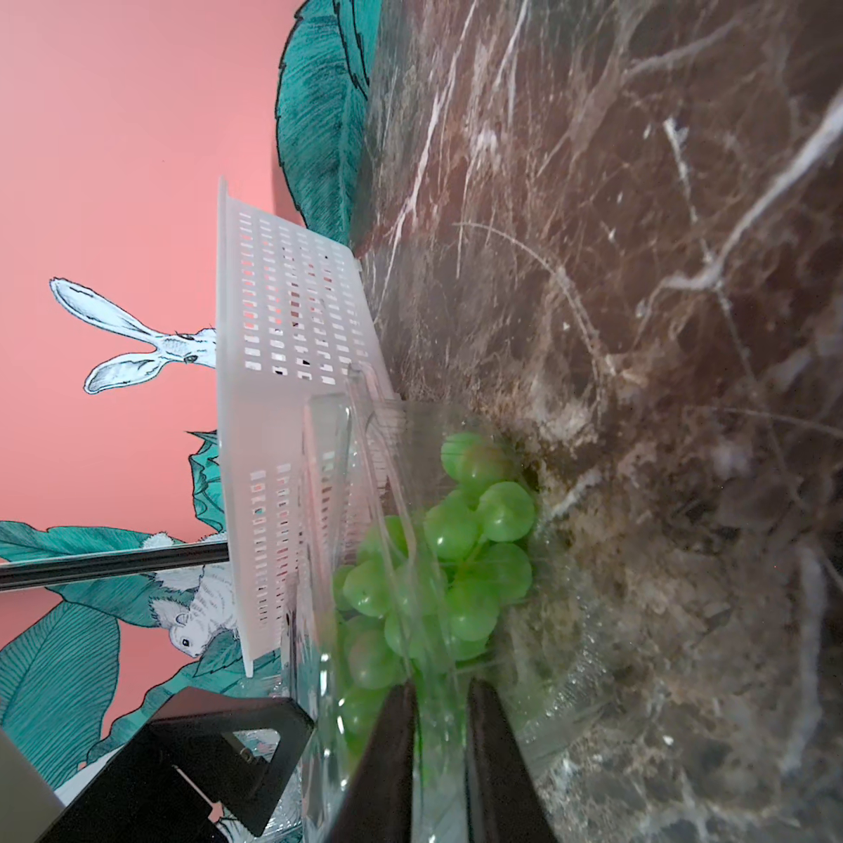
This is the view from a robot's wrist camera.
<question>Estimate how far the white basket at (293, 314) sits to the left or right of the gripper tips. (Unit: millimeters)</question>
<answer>left 93 mm</answer>
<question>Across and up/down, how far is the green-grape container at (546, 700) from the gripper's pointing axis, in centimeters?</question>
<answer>right 3.8 cm, then down 6.2 cm</answer>
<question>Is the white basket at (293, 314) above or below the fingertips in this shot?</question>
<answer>above</answer>
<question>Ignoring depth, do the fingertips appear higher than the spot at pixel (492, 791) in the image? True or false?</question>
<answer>true</answer>
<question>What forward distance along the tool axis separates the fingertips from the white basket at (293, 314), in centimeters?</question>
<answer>24.2 cm</answer>
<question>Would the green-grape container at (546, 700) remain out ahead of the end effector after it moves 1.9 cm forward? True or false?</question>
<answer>true</answer>
